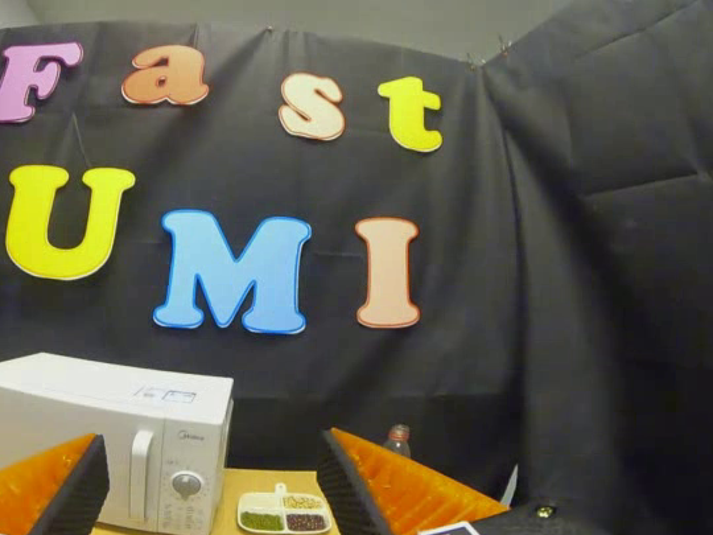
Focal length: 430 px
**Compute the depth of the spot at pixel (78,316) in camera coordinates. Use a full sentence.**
The spot at pixel (78,316) appears at a camera distance of 76.6 cm.

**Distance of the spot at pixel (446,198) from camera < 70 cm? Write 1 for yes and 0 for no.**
0

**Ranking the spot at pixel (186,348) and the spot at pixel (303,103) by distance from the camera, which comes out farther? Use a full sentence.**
In terms of distance to the camera, between the spot at pixel (186,348) and the spot at pixel (303,103) the larger belongs to the spot at pixel (303,103).

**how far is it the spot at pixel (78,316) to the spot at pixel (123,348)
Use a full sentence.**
Going straight from the spot at pixel (78,316) to the spot at pixel (123,348) covers 13.2 cm.

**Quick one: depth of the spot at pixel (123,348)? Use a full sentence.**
From where the picture was taken, the spot at pixel (123,348) is about 79.4 cm away.

